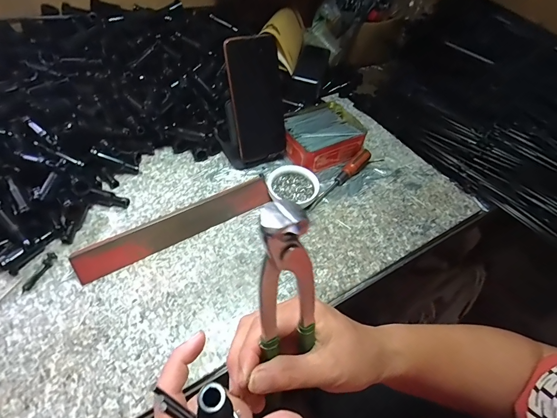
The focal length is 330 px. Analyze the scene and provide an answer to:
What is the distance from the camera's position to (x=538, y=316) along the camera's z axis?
3.741ft

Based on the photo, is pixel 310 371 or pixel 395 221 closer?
pixel 310 371

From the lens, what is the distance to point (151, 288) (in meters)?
0.384

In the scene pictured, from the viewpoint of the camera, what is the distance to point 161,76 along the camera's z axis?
52.9 cm

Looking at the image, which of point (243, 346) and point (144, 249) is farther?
point (144, 249)

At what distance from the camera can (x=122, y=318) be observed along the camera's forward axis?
358mm

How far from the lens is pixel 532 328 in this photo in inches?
46.48

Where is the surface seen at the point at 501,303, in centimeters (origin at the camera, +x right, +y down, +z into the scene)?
(79.1, 33.7, 118.2)

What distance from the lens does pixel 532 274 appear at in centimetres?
104.8

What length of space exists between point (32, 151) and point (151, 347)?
0.313 m

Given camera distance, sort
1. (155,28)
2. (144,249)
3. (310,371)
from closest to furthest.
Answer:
1. (310,371)
2. (144,249)
3. (155,28)

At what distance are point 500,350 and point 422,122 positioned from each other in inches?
16.39

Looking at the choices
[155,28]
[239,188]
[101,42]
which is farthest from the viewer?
[155,28]

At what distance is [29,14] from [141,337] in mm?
547

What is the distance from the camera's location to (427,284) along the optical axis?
87.9cm

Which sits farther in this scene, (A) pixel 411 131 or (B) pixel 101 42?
(A) pixel 411 131

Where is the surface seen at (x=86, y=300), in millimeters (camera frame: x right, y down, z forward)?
(-216, 104, 368)

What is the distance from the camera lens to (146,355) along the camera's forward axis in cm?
33.7

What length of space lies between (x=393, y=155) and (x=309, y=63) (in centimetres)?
25.8

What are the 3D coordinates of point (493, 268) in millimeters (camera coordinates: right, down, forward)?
(715, 198, 1106)

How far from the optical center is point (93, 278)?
384 millimetres

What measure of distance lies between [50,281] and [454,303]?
903 mm

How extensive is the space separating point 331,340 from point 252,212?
0.255m
